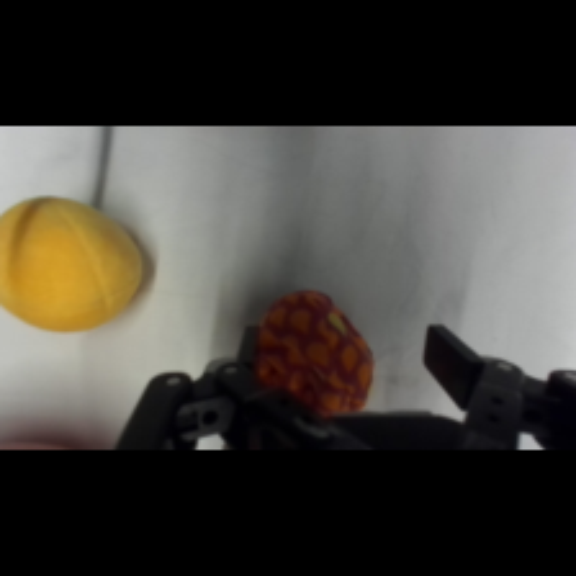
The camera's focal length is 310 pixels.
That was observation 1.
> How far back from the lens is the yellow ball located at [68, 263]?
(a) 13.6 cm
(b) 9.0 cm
a
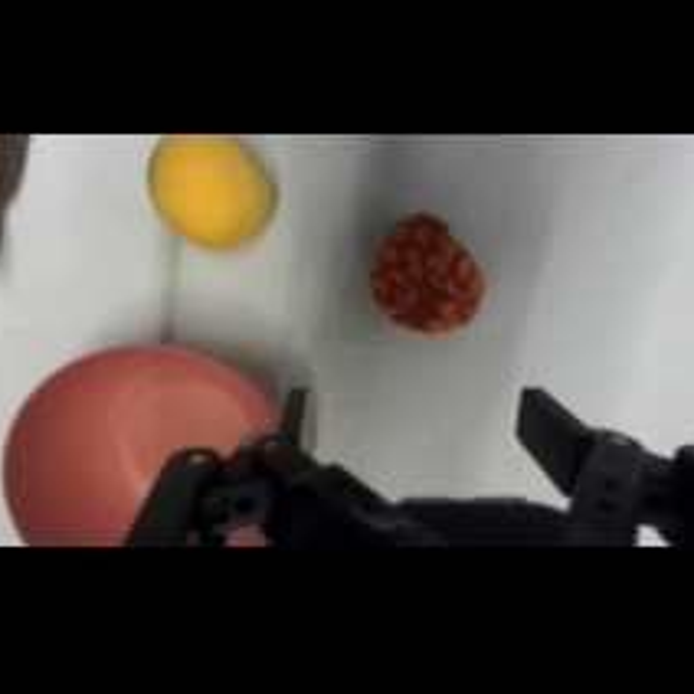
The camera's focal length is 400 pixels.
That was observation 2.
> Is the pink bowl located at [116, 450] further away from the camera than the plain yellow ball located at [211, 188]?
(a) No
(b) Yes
b
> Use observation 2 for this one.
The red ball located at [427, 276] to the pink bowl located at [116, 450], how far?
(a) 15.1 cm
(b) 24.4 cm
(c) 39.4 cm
b
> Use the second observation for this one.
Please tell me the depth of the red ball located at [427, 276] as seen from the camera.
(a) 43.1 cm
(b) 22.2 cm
b
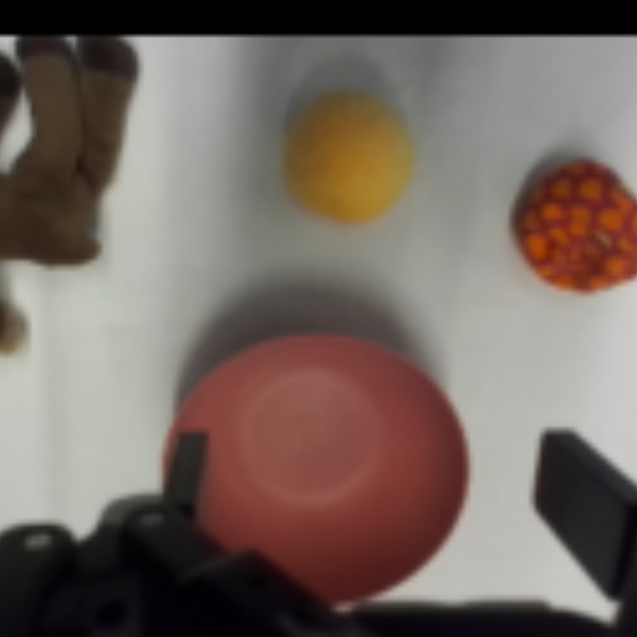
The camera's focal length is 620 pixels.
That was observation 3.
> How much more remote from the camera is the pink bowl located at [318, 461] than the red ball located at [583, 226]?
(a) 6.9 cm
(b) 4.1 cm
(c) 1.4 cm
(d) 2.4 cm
a
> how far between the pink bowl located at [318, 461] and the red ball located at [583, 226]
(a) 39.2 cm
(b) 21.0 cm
b
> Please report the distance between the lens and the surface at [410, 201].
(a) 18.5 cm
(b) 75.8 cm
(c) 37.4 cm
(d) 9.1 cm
c
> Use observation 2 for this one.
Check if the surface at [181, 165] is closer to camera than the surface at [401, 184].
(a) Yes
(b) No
a
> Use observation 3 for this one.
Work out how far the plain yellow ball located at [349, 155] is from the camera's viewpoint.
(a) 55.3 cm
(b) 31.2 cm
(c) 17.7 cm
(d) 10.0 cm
b
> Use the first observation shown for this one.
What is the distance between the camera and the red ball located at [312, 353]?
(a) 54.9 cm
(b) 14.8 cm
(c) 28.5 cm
b
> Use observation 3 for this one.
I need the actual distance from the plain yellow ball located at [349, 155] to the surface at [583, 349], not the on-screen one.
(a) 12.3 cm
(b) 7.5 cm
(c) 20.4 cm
c
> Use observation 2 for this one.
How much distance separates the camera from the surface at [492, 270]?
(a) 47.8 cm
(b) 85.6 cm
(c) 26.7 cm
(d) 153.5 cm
c
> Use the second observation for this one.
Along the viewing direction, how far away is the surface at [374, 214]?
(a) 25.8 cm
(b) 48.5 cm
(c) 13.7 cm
a
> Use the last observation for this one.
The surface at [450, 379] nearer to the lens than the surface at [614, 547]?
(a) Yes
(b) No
b
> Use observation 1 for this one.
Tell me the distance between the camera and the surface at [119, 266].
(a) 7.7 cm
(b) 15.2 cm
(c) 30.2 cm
b
